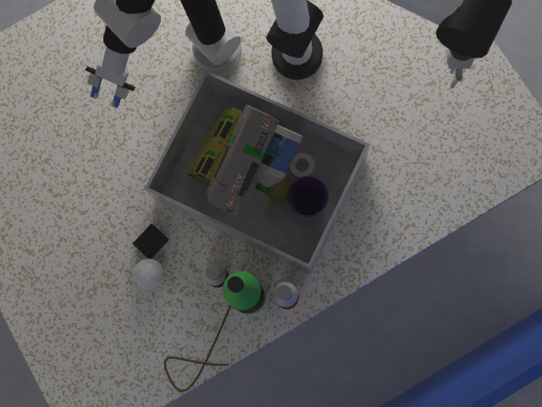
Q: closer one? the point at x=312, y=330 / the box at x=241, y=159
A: The box at x=241, y=159
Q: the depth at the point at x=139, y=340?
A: 1.86 metres
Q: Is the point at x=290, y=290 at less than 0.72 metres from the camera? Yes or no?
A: No
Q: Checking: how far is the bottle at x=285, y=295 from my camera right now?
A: 1.72 metres
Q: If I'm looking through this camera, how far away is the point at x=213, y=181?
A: 1.77 metres
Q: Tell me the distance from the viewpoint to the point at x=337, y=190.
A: 1.90 metres
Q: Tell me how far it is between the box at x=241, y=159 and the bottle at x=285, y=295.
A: 0.30 metres
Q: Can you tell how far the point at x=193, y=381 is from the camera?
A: 1.83 metres
